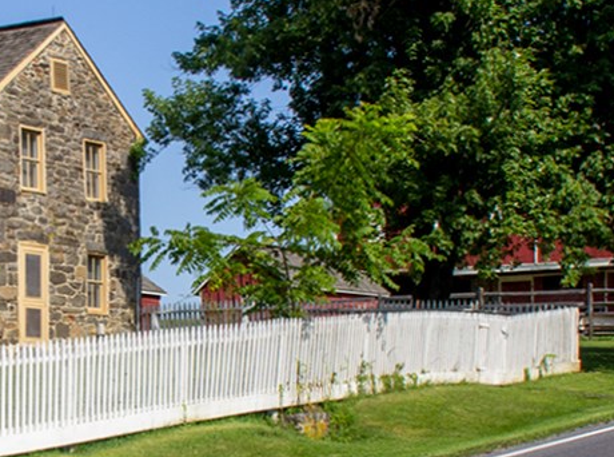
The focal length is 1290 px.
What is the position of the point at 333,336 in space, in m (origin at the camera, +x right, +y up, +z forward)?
(0.44, -1.83, 22.05)

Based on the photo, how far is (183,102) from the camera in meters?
32.7

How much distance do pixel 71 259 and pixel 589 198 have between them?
11.6 meters

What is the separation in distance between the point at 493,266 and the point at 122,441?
13057 millimetres

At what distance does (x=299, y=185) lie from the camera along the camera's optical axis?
24235 mm

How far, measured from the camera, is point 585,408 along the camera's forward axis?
2356cm

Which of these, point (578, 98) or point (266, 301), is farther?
point (578, 98)

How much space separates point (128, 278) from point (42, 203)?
151 inches

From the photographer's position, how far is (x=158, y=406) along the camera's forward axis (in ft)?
61.3

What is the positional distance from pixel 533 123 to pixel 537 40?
2.91 m

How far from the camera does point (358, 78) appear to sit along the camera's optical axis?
96.5 ft

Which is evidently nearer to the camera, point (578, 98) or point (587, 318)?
point (578, 98)

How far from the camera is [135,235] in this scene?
3188 cm

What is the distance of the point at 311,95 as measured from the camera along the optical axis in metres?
32.3

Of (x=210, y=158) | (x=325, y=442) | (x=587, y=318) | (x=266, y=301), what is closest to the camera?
(x=325, y=442)

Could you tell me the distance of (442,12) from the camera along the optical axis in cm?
2968

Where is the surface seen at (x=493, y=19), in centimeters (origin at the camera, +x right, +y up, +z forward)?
(412, 463, 2902)

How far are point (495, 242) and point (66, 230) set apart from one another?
959 centimetres

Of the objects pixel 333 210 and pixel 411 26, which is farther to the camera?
pixel 411 26

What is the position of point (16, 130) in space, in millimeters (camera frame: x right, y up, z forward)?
(-6276, 2124, 27672)

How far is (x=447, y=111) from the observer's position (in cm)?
2749

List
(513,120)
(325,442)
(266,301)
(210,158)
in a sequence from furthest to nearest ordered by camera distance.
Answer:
(210,158)
(513,120)
(266,301)
(325,442)

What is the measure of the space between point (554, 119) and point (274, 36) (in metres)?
6.95
